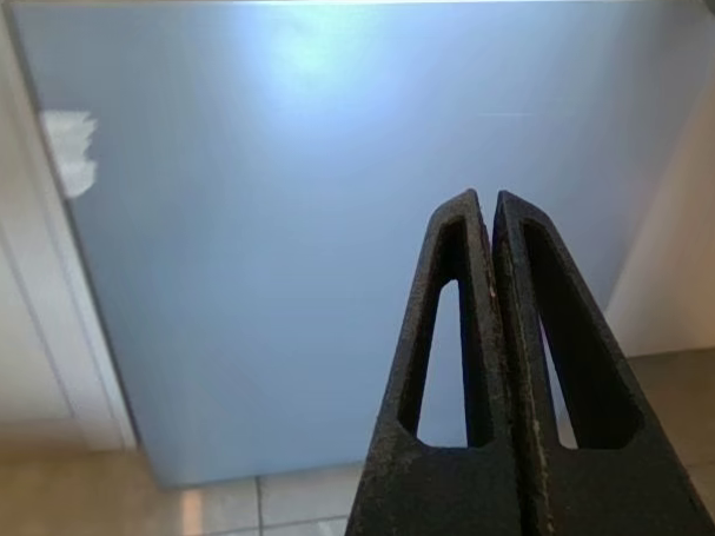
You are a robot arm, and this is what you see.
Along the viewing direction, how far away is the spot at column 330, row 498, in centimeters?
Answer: 116.8 cm
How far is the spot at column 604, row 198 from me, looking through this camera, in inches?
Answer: 32.4 in
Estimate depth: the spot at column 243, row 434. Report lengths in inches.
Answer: 42.5 in
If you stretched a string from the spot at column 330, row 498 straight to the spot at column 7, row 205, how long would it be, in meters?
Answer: 0.625 m
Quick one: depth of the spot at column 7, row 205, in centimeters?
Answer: 82.9 cm
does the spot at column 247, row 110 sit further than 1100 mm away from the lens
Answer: no
